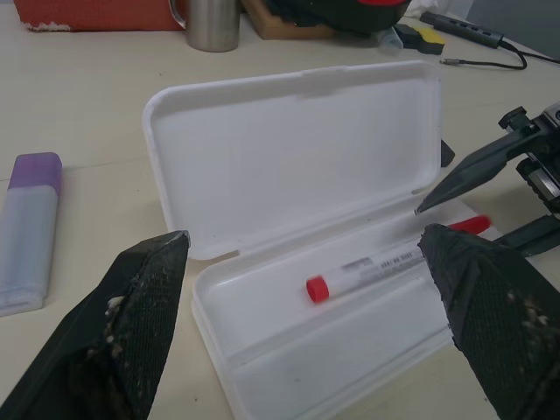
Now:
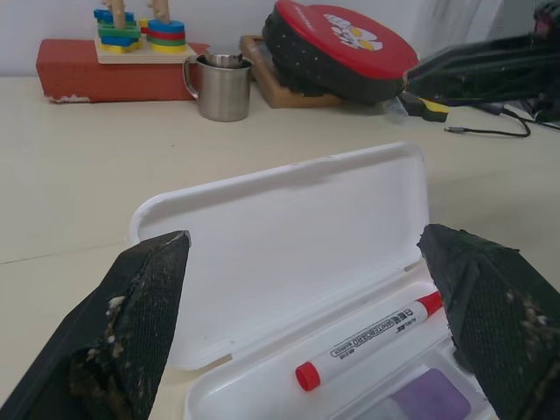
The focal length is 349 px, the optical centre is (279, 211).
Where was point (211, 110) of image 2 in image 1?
[199, 40]
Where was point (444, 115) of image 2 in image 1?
[441, 46]
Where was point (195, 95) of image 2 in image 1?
[182, 24]
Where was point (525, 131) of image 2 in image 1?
[522, 64]
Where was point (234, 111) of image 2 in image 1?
[223, 40]
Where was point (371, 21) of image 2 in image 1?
out of view
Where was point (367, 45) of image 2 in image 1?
out of view
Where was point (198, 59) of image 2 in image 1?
out of view
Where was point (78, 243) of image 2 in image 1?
[73, 165]
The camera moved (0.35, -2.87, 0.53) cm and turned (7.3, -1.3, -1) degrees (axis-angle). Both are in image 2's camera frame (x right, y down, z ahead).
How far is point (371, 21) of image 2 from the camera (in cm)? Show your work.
Same point in image 1: out of view, so can't triangulate
Estimated depth: about 60.7 cm
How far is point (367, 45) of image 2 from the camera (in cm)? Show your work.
Same point in image 1: out of view, so can't triangulate
Estimated depth: about 52.2 cm
